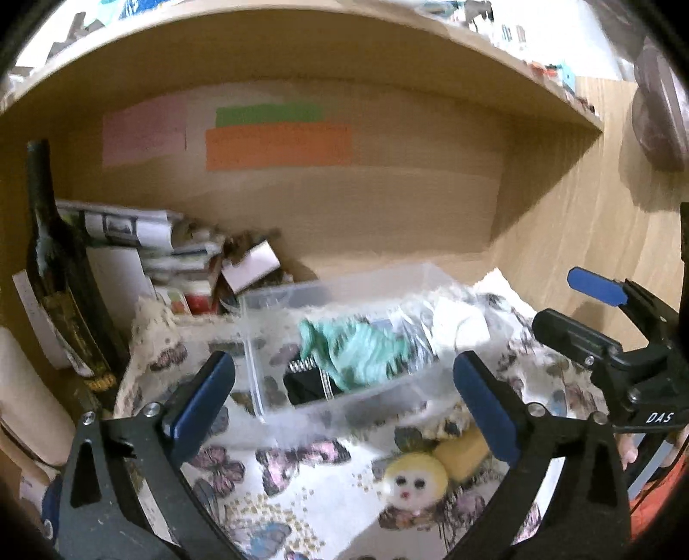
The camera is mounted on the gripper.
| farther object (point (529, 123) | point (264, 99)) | point (529, 123) |
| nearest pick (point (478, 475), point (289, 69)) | point (478, 475) |
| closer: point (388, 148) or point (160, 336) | point (160, 336) |
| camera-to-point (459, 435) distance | 18cm |
